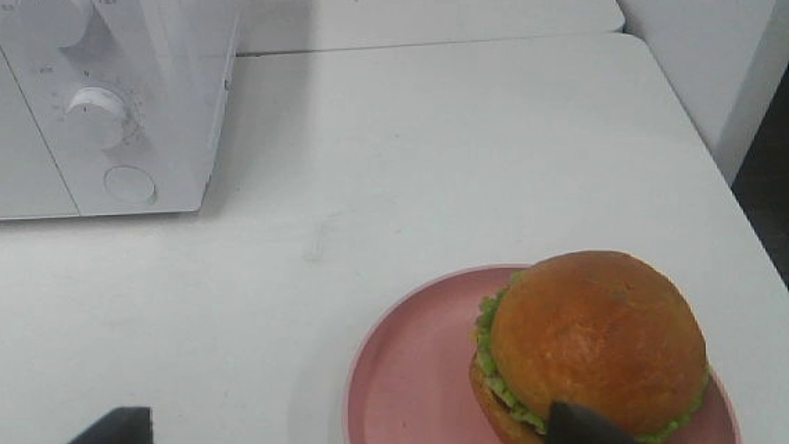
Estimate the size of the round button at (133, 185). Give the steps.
Real span ≈ 3.6 cm
Edge pixels: (104, 185), (154, 185)
Span in the image = 154 − 104 = 50 px
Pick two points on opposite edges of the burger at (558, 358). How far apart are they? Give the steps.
Real span ≈ 11.9 cm
Edge pixels: (470, 372), (702, 337)
Span in the image = √((702 − 470)² + (372 − 337)²) = 235 px
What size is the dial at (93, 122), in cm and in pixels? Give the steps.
Real span ≈ 3.7 cm
Edge pixels: (79, 137), (118, 97)
Span in the image = √((118 − 79)² + (137 − 97)²) = 56 px
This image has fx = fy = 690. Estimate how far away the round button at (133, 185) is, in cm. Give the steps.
Depth = focal length × real span / span in the image = 690 × 3.6 / 50 = 49.7 cm
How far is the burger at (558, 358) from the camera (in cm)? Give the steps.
Depth = focal length × real span / span in the image = 690 × 11.9 / 235 = 34.9 cm
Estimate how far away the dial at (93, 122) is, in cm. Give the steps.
Depth = focal length × real span / span in the image = 690 × 3.7 / 56 = 45.6 cm
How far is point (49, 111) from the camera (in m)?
0.458
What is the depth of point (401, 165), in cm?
57.1
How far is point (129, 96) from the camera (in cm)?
44.9
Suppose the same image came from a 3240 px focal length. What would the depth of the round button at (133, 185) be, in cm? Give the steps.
Depth = focal length × real span / span in the image = 3240 × 3.6 / 50 = 233.3 cm
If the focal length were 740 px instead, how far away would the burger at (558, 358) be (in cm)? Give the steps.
Depth = focal length × real span / span in the image = 740 × 11.9 / 235 = 37.5 cm
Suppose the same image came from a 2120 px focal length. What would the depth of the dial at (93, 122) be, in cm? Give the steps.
Depth = focal length × real span / span in the image = 2120 × 3.7 / 56 = 140.1 cm
